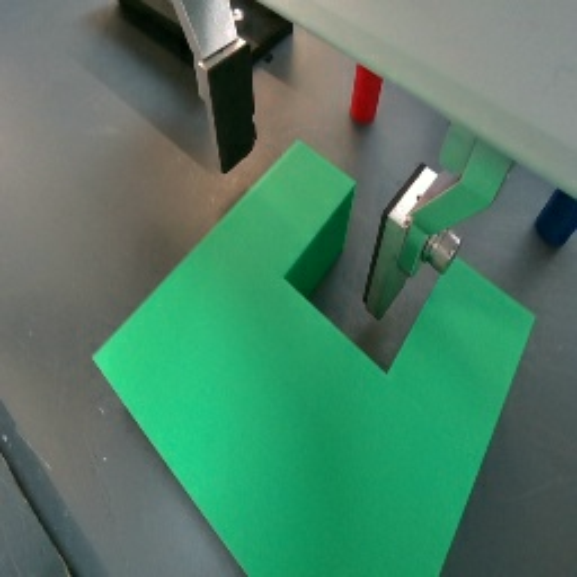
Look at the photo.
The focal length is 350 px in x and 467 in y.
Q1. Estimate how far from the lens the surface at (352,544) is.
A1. 9 centimetres

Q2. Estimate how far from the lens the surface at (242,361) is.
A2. 11 centimetres

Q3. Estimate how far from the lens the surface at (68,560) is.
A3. 11 centimetres

